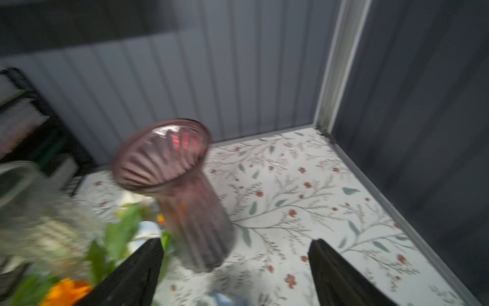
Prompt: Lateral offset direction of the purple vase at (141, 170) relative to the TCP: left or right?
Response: Left, that's it.

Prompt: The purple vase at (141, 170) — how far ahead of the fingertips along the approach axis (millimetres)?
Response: The purple vase at (141, 170) is 89 millimetres ahead.

